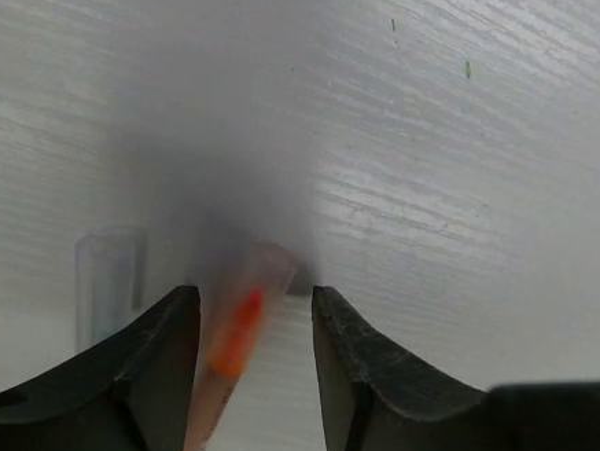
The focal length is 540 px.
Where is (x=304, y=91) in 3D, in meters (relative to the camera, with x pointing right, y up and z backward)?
(0.001, 0.031, -0.126)

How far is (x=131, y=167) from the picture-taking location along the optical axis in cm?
12.8

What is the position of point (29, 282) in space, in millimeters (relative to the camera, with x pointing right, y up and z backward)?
(-72, -15, -138)

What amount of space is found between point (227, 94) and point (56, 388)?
7.4cm

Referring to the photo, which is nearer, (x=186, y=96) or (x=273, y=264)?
(x=186, y=96)

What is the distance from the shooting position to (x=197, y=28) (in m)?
0.116

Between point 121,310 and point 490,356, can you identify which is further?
point 490,356

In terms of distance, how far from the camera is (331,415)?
0.345 ft

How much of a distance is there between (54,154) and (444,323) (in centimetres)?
12.0

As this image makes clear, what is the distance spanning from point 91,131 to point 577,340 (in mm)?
162

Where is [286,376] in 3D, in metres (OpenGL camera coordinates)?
(-0.004, -0.047, -0.167)

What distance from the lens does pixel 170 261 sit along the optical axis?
14.2 centimetres

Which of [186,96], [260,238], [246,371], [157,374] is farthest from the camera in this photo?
[246,371]

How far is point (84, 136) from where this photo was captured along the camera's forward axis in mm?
123

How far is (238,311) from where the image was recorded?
15.2cm

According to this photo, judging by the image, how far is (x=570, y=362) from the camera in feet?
0.601

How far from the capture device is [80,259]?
5.40 inches

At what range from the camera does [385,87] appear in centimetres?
12.9

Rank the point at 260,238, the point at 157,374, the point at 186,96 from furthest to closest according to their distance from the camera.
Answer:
1. the point at 260,238
2. the point at 186,96
3. the point at 157,374

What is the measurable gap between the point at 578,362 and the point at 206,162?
0.142 m

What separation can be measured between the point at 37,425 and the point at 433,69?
11.2 centimetres

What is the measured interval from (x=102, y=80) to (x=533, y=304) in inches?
5.46
